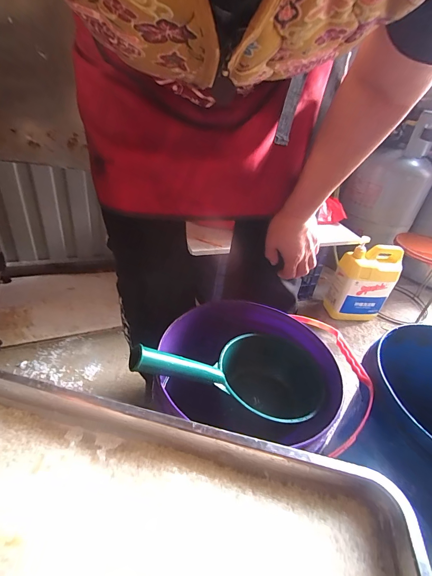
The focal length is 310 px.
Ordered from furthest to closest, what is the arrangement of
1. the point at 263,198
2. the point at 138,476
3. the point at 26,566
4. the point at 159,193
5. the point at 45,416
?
the point at 263,198
the point at 159,193
the point at 45,416
the point at 138,476
the point at 26,566

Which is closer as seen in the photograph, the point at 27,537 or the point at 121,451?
the point at 27,537

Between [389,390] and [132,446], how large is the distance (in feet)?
1.233

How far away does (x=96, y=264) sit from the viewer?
1.244 m

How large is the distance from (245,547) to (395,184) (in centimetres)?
133.8

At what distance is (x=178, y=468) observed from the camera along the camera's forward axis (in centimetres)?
32.1

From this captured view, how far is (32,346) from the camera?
880 mm

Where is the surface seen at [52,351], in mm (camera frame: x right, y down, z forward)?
(-473, 183, 889)

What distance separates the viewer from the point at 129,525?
0.284 m

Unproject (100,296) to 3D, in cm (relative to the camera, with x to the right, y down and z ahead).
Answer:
(-43.1, 3.0, 114.0)

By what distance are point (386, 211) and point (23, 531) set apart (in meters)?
1.432

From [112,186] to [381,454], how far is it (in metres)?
0.563

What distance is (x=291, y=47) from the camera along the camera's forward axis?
0.691ft

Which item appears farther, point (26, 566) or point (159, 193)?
point (159, 193)

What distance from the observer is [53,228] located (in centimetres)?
110.3

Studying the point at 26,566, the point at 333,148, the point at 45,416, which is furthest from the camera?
the point at 333,148

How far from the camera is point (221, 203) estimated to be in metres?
0.496

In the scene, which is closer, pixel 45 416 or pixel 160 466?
pixel 160 466

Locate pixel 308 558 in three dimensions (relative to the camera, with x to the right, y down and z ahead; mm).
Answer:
(83, 245, 277)

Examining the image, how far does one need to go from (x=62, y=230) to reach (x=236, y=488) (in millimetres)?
1080

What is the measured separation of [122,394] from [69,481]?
0.530 metres

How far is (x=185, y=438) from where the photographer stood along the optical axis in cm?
33.4

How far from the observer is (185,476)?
31.7 centimetres
